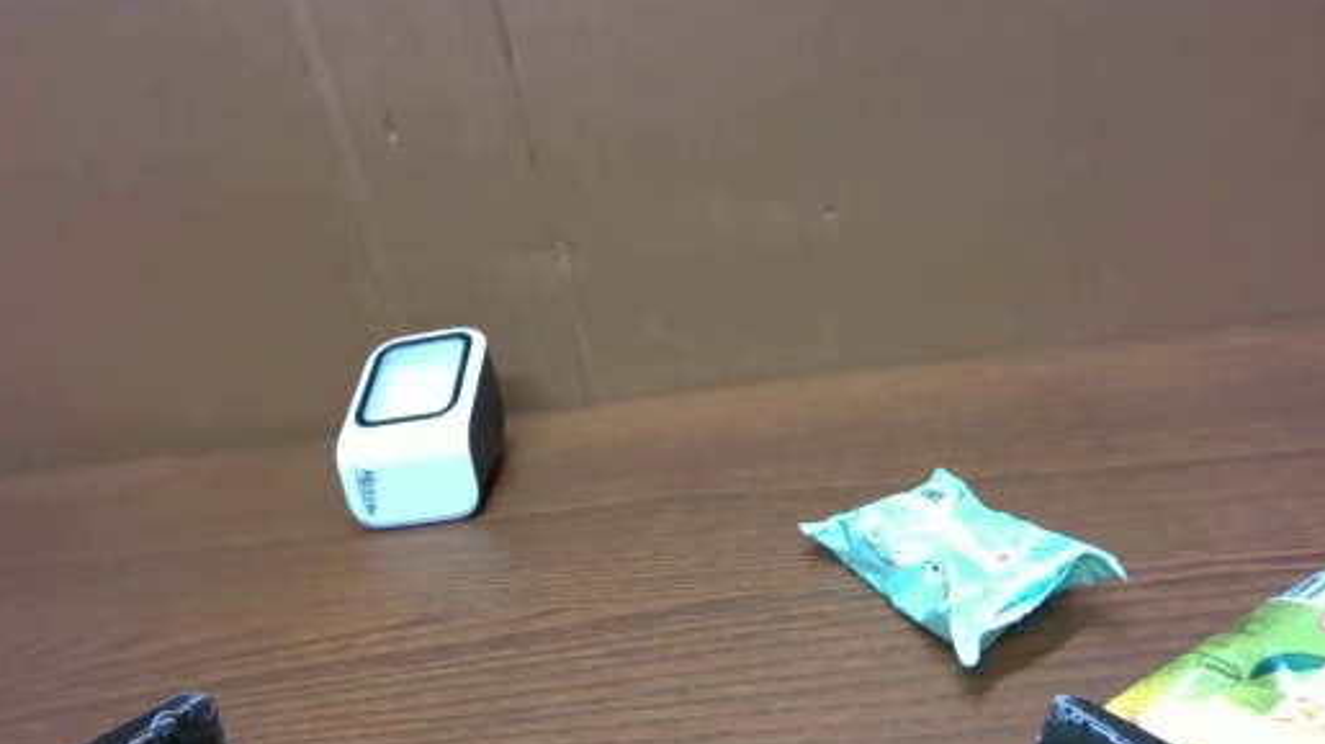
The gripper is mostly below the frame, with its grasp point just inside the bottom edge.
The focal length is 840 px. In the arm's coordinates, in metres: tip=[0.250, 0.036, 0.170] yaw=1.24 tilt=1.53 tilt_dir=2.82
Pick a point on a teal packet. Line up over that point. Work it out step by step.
Teal packet: at (968, 567)
Spot straight below the gripper: below the image
Gap right in the image: about 0.111 m
Gap up in the image: about 0.216 m
Image right, in the arm's axes = (cos(yaw), sin(yaw)) = (cos(1.24), sin(1.24)) = (0.325, 0.946)
Image up, in the arm's axes = (-sin(yaw), cos(yaw)) = (-0.946, 0.325)
Move = gap right * image right + gap up * image up = 0.111 * (0.325, 0.946) + 0.216 * (-0.946, 0.325) = (-0.168, 0.175) m
Goal = tip + move = (0.250, 0.036) + (-0.168, 0.175) = (0.082, 0.211) m
Distance to move = sqrt((-0.168)^2 + 0.175^2) = 0.243 m
Already lined up (within 0.02 m)? 0.243 >= 0.02, so no
